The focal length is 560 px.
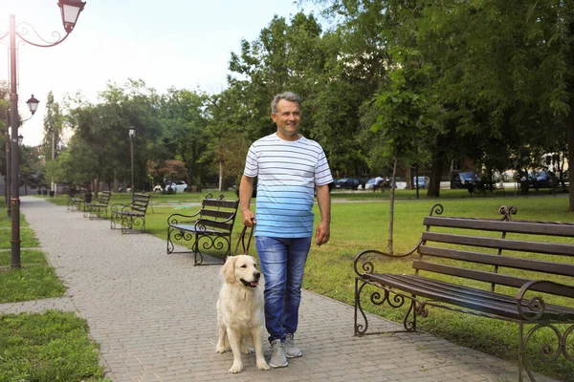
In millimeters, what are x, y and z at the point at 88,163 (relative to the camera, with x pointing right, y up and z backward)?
(-14597, 2005, -41250)

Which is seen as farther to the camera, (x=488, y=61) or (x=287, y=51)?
(x=287, y=51)

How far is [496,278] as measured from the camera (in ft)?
15.3

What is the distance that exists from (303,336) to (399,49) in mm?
6398

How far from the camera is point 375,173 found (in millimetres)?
72000

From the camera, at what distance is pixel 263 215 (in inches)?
175

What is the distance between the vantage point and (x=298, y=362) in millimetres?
4527

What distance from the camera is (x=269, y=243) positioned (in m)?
4.40

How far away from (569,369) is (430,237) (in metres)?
1.69

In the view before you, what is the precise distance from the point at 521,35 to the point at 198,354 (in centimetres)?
1423

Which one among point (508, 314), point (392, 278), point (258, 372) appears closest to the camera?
point (508, 314)

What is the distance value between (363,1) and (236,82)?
2956 centimetres

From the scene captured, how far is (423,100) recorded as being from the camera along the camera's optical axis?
956 cm

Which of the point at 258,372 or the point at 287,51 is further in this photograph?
the point at 287,51

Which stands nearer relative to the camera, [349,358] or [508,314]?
[508,314]

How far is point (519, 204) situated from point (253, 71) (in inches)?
992

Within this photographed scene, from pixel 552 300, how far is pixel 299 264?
11.8 ft

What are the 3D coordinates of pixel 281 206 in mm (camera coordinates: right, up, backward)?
(-41, -124, -4402)

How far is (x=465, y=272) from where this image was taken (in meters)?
4.93

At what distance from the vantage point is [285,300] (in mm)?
4621

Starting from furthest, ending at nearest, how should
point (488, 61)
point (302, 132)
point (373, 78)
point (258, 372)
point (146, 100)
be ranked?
point (146, 100) > point (302, 132) > point (373, 78) > point (488, 61) > point (258, 372)

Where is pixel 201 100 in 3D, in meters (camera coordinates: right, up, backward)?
(-10.14, 10.71, -66.44)

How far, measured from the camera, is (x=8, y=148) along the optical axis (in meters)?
28.8
